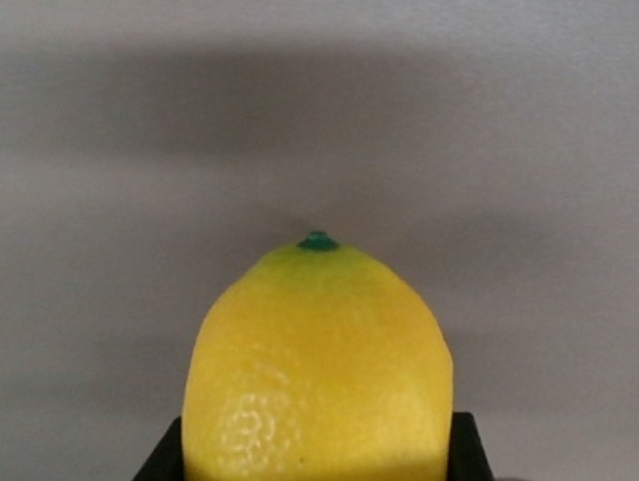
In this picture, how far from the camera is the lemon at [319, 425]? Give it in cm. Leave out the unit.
12.0
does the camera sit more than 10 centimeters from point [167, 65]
Yes
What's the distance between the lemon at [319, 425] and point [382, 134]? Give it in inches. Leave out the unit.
3.2
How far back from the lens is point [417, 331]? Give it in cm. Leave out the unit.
13.4
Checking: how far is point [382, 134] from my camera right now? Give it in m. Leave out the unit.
0.170
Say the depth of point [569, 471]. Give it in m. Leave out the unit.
0.197
